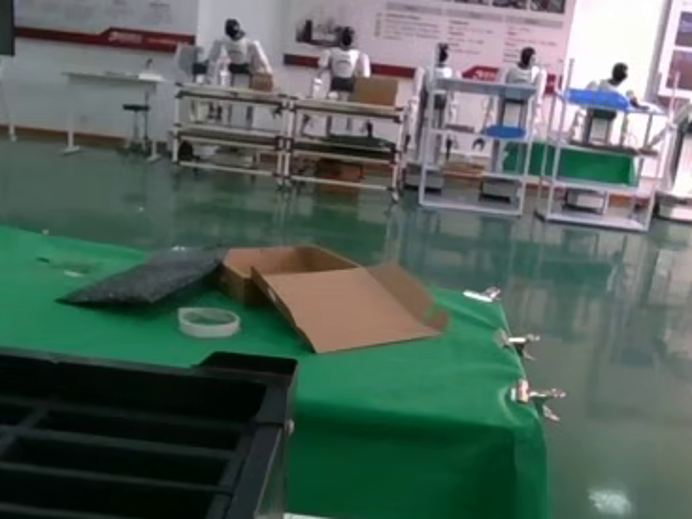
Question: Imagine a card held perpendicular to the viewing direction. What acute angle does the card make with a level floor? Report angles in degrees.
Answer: 80°.

